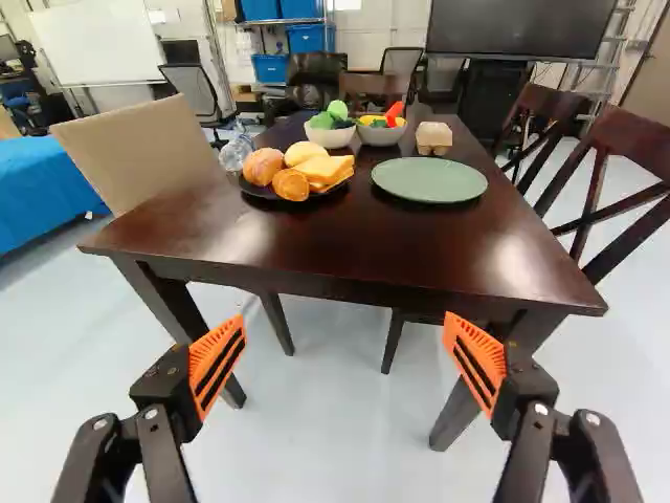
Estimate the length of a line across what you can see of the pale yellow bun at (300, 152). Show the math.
Actual span ≈ 9.8 cm
Endpoints: (284, 158), (321, 146)
Span in the image = √((321 - 284)² + (158 - 146)²) = 39 px
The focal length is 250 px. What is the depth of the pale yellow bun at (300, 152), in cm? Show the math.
Depth = focal length · actual span / span in the image = 250 · 9.8 / 39 = 62.8 cm
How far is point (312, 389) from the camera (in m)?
0.88
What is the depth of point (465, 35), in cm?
251.0
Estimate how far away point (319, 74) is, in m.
2.70
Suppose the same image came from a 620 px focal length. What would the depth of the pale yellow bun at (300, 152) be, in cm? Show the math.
Depth = focal length · actual span / span in the image = 620 · 9.8 / 39 = 155.8 cm
